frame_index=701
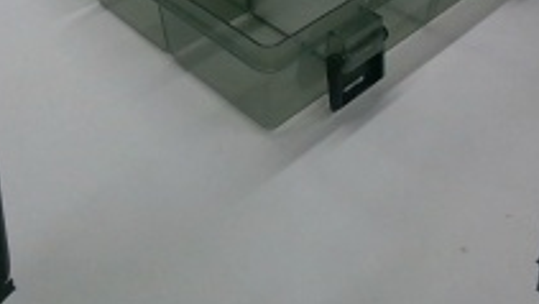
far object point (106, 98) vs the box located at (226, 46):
Point (106, 98).
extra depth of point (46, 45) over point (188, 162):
46 mm.
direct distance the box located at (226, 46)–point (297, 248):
72 mm.
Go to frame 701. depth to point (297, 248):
182 mm.
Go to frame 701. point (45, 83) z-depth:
234 mm.
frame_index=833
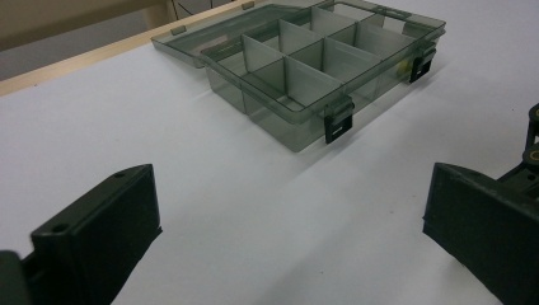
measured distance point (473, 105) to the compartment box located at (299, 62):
162 mm.
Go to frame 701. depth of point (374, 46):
205 mm.
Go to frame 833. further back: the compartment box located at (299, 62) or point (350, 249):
The compartment box located at (299, 62).
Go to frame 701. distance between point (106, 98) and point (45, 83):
31 mm.
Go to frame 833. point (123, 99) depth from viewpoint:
283 mm.
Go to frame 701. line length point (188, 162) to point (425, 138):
89 mm.
